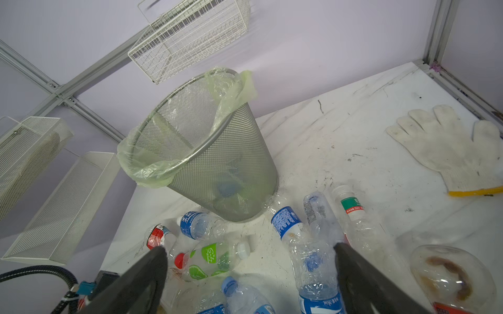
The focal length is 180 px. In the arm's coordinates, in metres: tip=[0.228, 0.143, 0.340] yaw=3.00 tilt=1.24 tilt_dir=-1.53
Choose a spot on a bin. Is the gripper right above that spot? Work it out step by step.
Bin: pixel (207, 152)
Where the gripper would land: (326, 293)
Offset right in the picture: about -0.100 m
Offset up in the picture: about 0.153 m
Picture right, in the arm's axes = (cos(yaw), sin(yaw)) = (cos(3.00), sin(3.00)) = (-0.990, 0.141)
Picture up, in the arm's axes = (-sin(yaw), cos(yaw)) = (-0.141, -0.990)
Move = offset right * picture right + offset up * picture up = -0.100 * (-0.990, 0.141) + 0.153 * (-0.141, -0.990) = (0.077, -0.166) m
Goal = tip + move = (0.228, 0.143) + (0.077, -0.166) = (0.305, -0.023) m
Length of the move = sqrt(0.077^2 + (-0.166)^2) = 0.183 m
Lined up (within 0.02 m)? 0.183 >= 0.02, so no
